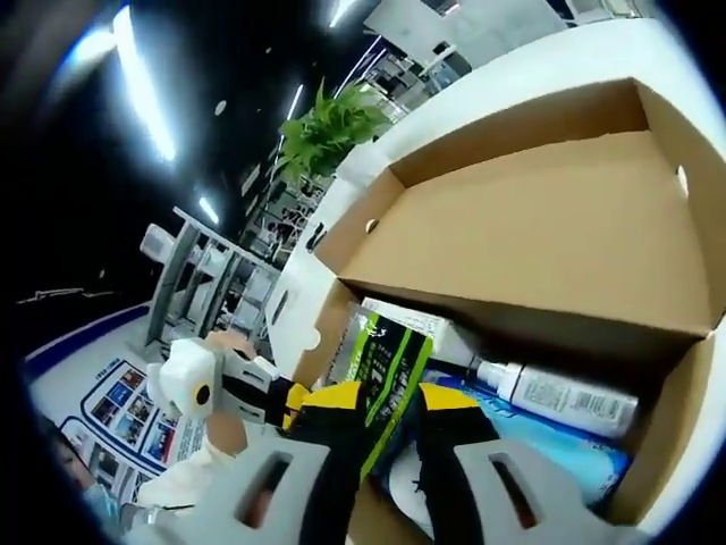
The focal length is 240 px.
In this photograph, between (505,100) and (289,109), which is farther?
(289,109)

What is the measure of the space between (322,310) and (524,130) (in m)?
0.262

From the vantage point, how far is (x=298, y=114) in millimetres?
3998

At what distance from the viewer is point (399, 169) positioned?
0.917 ft

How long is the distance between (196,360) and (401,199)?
0.958 ft

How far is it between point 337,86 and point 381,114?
16.710 feet

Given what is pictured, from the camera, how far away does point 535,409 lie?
0.097m

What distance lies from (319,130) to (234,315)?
2.118 m

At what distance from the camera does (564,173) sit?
10.5 centimetres

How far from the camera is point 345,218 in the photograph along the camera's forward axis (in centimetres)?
26.9

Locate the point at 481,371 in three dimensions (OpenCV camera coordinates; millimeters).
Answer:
(67, 65, 143)

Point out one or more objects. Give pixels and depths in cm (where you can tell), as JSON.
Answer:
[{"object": "green plant", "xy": [329, 131], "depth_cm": 52.4}, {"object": "pouch", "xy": [380, 358]}, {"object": "white bottle", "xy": [556, 397], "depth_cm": 9.0}, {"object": "blue pack", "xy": [567, 460]}]

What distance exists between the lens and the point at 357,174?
0.634 m

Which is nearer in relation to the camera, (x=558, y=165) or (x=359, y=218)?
(x=558, y=165)

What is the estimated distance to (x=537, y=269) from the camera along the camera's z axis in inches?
3.37

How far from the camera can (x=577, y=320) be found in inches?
2.46

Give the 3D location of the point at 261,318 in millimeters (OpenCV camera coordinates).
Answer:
(-1147, 397, 2029)

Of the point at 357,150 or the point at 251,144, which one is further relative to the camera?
the point at 251,144
